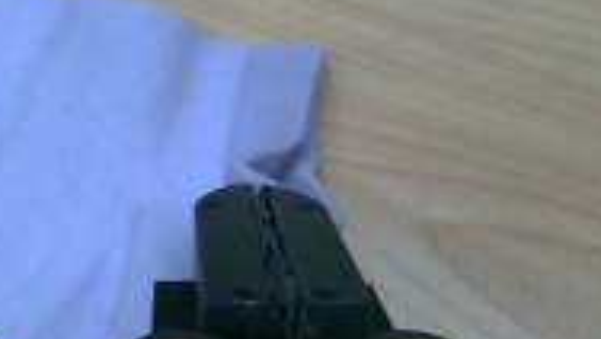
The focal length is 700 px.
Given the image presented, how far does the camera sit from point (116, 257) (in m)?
0.13

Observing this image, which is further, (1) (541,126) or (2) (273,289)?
(1) (541,126)

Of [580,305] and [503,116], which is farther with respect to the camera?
[503,116]

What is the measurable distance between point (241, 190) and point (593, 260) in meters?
0.07

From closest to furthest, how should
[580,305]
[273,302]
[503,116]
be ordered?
[273,302] < [580,305] < [503,116]

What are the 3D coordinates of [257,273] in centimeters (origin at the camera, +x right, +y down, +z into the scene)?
(-0.5, 1.2, 8.3)

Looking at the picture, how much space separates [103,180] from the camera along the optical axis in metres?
0.14

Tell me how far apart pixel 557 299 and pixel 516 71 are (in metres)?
0.05

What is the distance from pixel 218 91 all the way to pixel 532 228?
69 mm

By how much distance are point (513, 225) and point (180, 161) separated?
6.5cm

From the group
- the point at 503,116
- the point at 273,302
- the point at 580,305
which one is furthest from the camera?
the point at 503,116

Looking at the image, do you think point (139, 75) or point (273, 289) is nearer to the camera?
point (273, 289)

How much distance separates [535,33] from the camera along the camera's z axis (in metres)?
0.16

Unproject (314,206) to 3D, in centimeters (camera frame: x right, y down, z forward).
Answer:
(0.2, 0.5, 10.2)

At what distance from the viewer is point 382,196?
0.14 m

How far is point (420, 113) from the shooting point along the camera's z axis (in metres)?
0.15

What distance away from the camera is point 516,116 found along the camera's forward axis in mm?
148

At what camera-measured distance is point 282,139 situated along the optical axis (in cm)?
14.4

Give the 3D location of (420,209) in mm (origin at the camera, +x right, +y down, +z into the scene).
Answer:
(22, 8, 139)

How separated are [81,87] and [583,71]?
4.19 inches

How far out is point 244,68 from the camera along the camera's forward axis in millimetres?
157

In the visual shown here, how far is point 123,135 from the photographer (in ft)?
0.49
